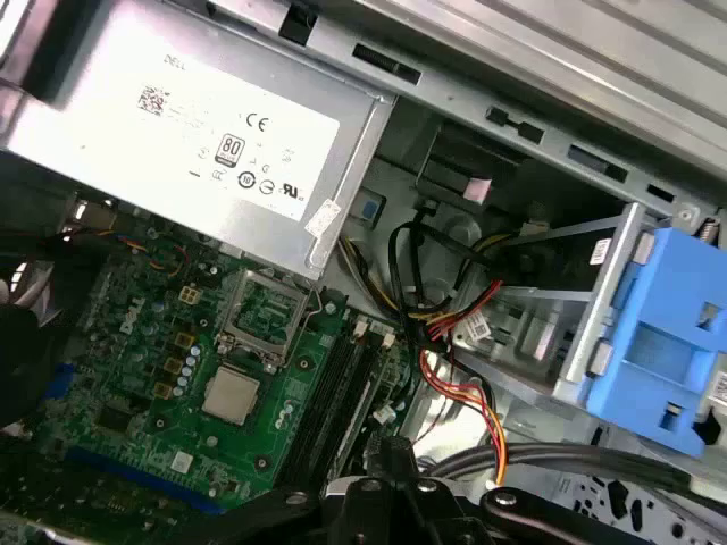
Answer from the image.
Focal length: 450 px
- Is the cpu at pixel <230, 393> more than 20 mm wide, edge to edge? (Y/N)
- Y.
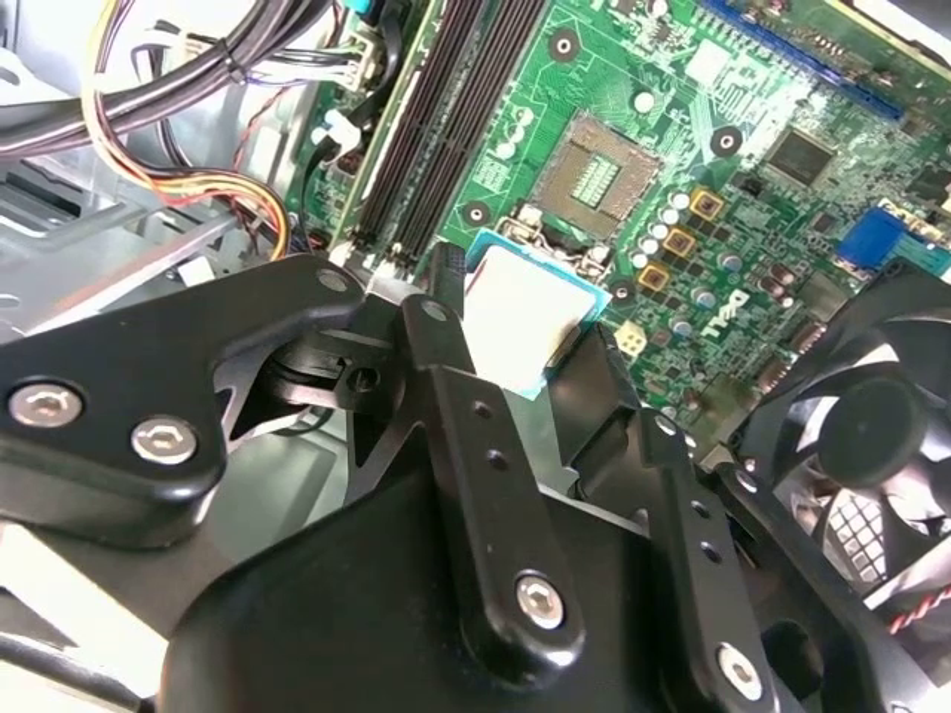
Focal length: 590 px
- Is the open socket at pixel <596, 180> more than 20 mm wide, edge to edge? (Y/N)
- Y.
